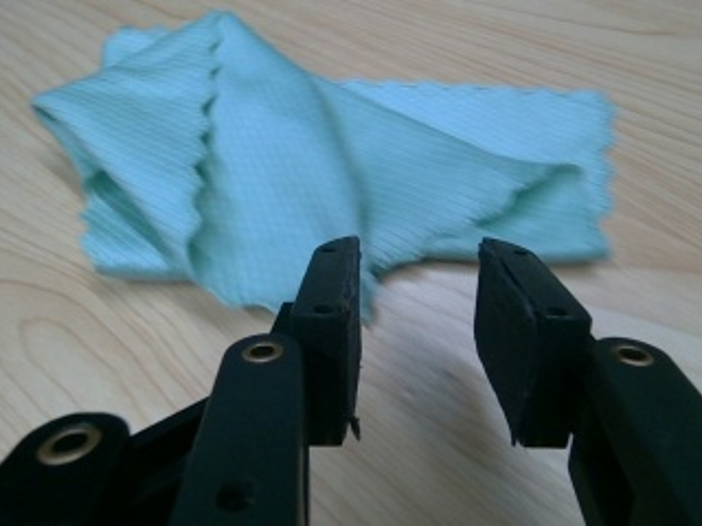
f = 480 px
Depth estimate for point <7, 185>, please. 17.7 cm
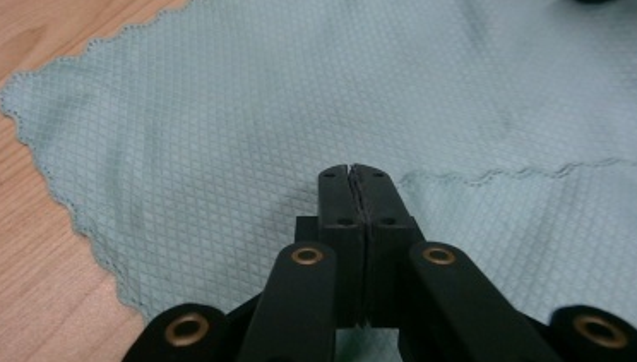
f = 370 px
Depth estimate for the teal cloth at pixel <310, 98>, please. 13.2 cm
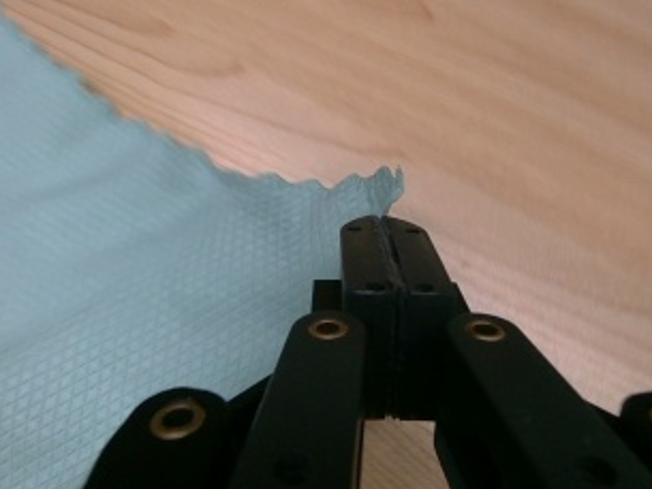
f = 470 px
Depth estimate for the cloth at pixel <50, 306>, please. 13.4 cm
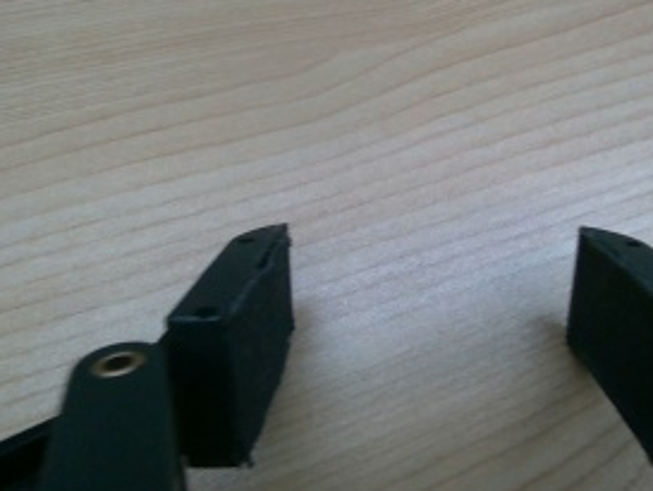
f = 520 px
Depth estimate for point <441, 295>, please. 11.0 cm
